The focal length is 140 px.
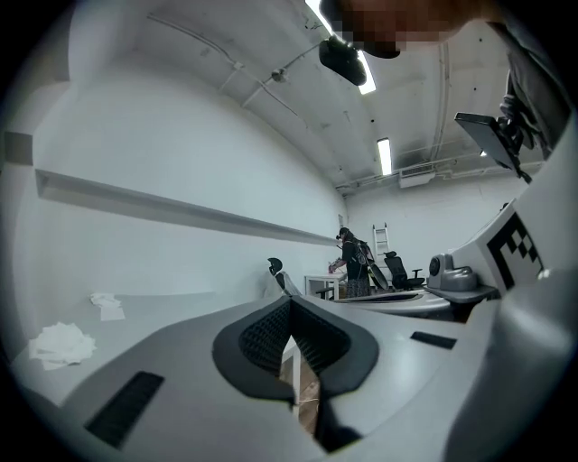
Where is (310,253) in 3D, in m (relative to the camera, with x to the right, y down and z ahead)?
(0.367, 0.392, 2.357)

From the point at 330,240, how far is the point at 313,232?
85.2 centimetres

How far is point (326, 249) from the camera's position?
2888 millimetres

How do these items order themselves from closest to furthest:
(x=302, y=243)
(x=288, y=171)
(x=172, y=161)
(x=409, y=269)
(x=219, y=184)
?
(x=172, y=161) → (x=219, y=184) → (x=288, y=171) → (x=302, y=243) → (x=409, y=269)

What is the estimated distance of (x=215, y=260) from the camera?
112.9 cm

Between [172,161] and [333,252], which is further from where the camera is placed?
[333,252]

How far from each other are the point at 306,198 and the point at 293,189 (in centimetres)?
34.4

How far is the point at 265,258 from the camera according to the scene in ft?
5.182

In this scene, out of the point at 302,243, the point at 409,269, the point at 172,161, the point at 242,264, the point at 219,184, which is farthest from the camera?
the point at 409,269

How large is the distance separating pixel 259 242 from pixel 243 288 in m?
0.538

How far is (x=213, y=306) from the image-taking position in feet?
3.365

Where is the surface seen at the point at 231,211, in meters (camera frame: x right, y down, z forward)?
(-0.520, -0.175, 1.168)

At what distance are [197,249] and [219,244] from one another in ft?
0.675

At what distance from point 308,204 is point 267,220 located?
1.009 m

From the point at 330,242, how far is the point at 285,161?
1992 millimetres

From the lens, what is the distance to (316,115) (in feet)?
5.817

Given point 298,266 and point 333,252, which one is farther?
point 333,252

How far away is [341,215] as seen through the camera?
3650 millimetres

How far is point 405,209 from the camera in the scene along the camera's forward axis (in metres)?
3.052

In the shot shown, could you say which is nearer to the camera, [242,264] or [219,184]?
[219,184]

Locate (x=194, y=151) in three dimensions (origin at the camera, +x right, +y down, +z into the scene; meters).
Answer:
(-0.811, -0.686, 0.931)

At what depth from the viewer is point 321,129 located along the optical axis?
2043mm

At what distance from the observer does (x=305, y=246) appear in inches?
89.59
